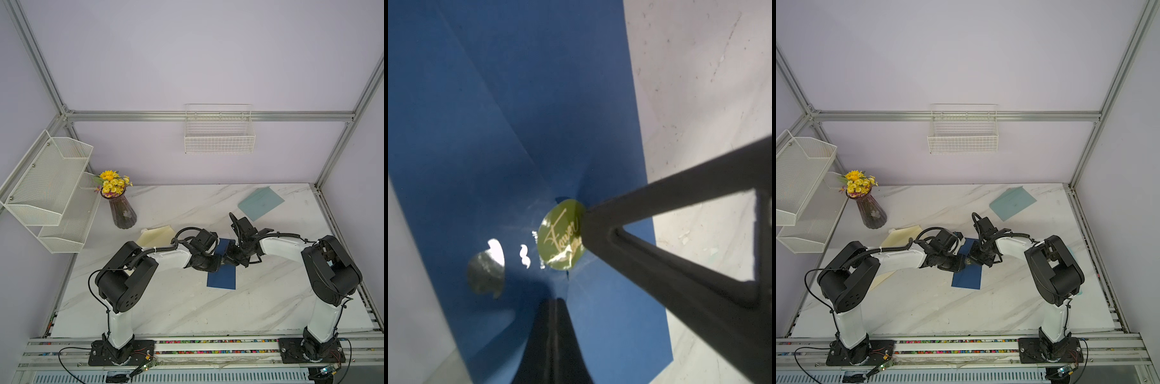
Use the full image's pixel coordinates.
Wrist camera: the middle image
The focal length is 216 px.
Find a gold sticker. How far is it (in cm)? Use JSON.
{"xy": [561, 235], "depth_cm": 9.7}
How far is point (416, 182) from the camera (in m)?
0.07
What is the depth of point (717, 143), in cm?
14.7
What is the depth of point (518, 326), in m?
0.09
